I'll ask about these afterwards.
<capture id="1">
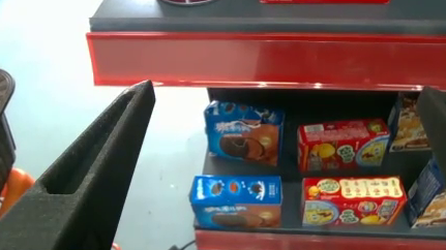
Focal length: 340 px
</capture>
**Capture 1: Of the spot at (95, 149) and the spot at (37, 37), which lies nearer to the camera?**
spot at (95, 149)

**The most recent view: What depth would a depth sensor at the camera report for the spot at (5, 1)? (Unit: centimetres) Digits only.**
237.6

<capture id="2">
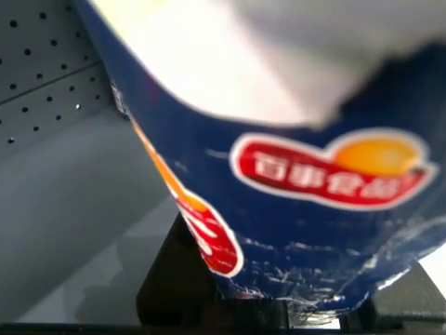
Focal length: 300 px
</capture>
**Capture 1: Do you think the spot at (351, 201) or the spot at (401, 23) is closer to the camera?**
spot at (401, 23)

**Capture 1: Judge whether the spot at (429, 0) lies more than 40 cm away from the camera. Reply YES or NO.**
NO

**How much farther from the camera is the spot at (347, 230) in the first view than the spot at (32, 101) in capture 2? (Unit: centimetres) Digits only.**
20.9

